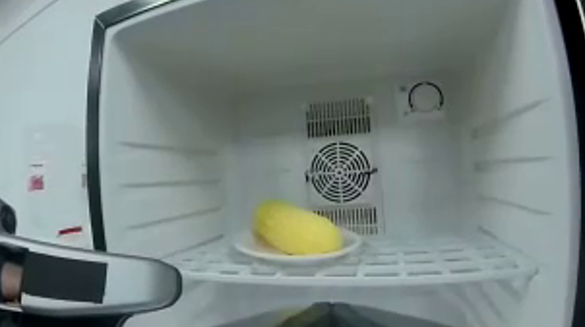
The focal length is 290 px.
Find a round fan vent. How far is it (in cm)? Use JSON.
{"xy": [339, 169], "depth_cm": 39.4}
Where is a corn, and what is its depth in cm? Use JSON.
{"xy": [293, 231], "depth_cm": 26.7}
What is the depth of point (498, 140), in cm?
26.8
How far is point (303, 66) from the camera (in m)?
0.360
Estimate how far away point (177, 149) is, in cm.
32.2
